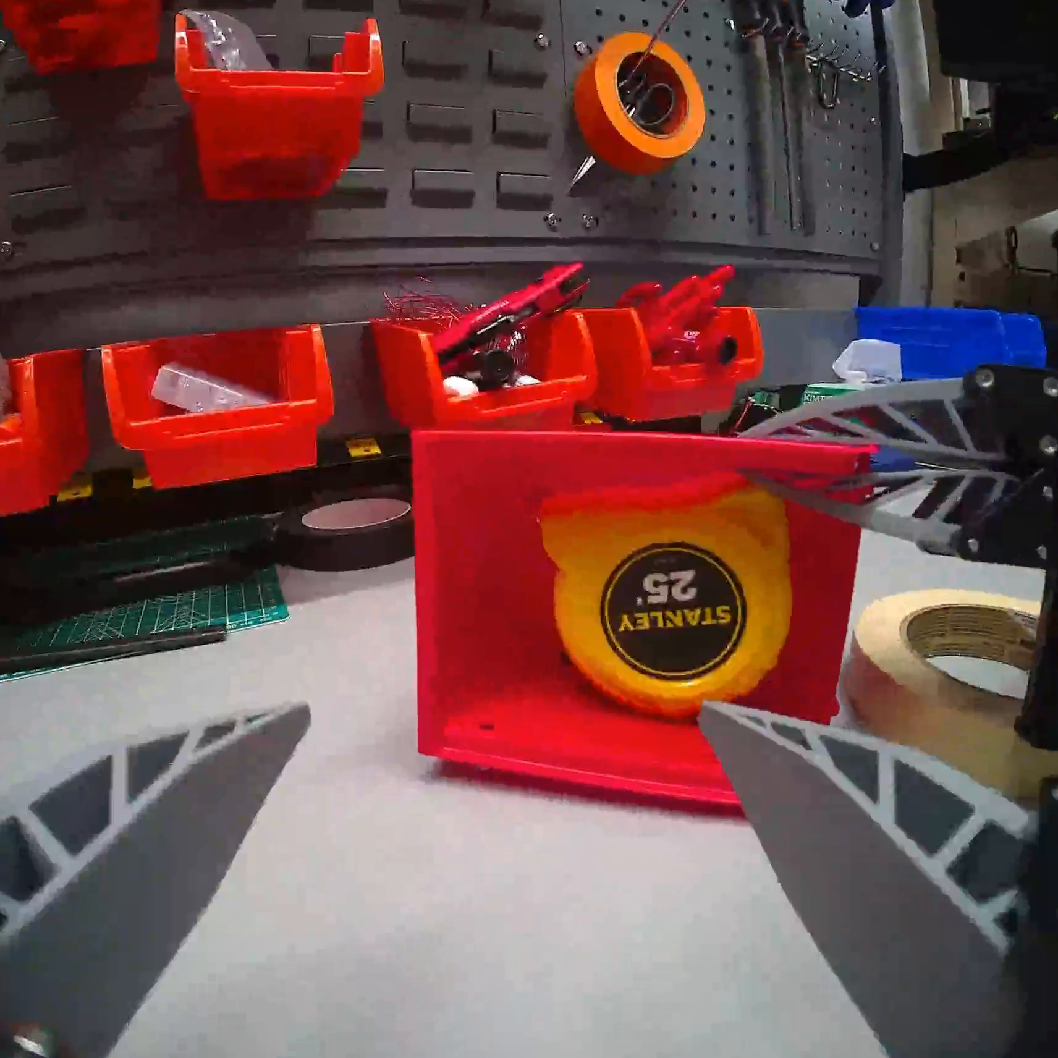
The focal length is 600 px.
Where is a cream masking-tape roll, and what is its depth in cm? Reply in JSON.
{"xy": [907, 702], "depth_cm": 18.9}
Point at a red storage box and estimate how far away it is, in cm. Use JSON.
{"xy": [242, 442], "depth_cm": 28.8}
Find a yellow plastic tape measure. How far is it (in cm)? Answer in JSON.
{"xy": [671, 587], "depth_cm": 18.9}
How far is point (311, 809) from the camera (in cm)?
18.9
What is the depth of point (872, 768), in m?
0.076
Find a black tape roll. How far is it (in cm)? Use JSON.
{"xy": [347, 531], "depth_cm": 39.3}
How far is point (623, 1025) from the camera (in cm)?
11.8
